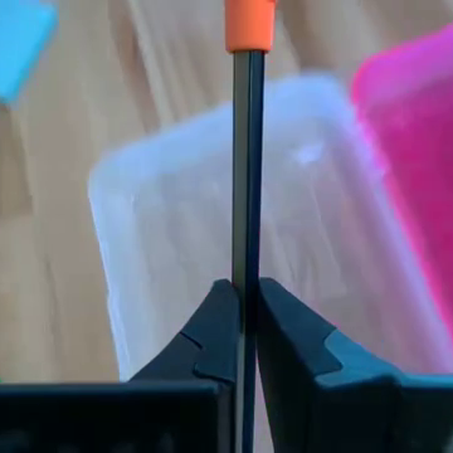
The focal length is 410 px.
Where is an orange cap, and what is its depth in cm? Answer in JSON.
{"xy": [243, 33], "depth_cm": 8.6}
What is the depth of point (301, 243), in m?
0.211
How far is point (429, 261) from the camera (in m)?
0.193
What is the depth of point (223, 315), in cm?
8.3
